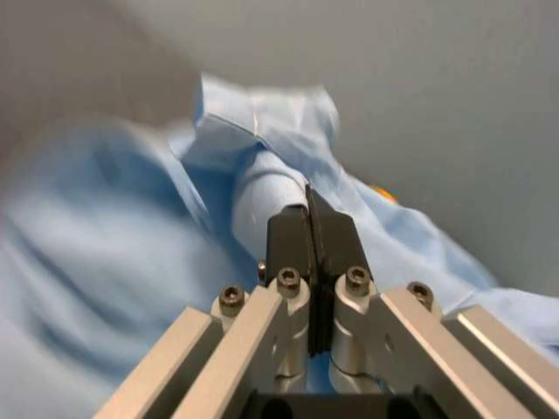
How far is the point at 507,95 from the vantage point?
1.386ft

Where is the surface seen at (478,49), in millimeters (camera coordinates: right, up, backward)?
(303, 183, -423)

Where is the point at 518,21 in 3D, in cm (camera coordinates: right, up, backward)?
(33.8, 20.0, -39.3)

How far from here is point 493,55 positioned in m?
0.417

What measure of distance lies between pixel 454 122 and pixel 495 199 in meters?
0.118

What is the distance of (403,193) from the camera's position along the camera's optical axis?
53.2cm

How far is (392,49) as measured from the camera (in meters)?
0.476

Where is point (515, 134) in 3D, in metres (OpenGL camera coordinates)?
(0.367, 0.088, -0.431)

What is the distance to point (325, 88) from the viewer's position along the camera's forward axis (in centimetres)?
54.9

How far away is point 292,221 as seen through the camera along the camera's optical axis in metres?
0.122

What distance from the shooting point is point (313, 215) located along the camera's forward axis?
0.410ft

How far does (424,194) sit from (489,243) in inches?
4.86

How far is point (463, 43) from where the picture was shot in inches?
16.90

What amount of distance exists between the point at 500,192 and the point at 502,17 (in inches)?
7.81

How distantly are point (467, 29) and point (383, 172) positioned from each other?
0.680 feet

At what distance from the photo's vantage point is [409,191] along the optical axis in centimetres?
52.6

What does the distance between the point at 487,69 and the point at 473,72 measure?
0.69 inches

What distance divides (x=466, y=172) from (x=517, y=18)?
0.571 ft
